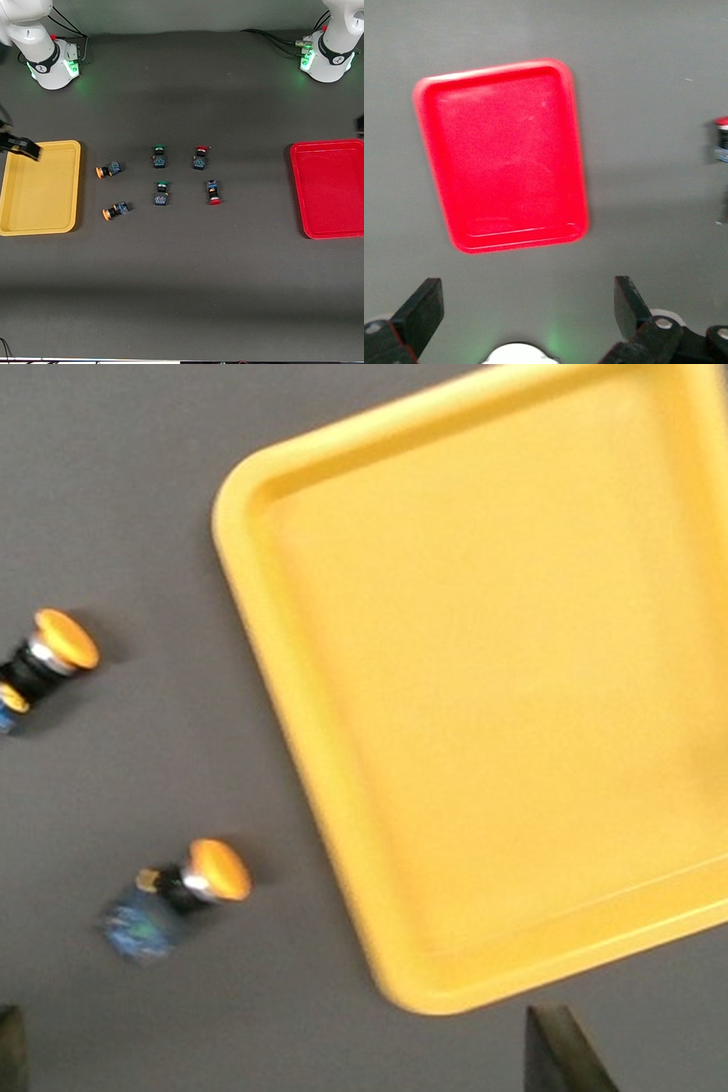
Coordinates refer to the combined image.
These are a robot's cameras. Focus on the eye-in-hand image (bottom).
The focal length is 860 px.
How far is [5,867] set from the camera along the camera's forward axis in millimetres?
491

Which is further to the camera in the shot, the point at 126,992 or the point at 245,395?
the point at 126,992

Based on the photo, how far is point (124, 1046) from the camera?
0.524m

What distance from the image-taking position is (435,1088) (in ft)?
1.801

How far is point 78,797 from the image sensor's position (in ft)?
1.594

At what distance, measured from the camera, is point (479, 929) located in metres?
0.523

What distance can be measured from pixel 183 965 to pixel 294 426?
0.319 metres

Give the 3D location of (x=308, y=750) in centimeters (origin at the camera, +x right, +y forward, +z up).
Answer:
(-3.1, 45.8, -1.3)

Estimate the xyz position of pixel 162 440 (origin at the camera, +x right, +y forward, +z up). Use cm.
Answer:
(-10.7, 44.5, 15.2)

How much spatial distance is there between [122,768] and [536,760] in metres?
0.240

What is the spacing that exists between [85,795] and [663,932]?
34.4cm

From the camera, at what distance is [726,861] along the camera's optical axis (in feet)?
1.716

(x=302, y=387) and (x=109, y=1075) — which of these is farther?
(x=109, y=1075)

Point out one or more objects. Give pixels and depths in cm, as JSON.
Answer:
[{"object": "yellow tray", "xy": [530, 645], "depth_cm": 48.6}]

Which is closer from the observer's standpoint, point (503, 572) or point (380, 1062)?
point (503, 572)

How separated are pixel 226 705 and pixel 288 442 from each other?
0.147 m

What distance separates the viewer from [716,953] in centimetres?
54.3

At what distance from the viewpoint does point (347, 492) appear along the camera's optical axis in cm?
45.7
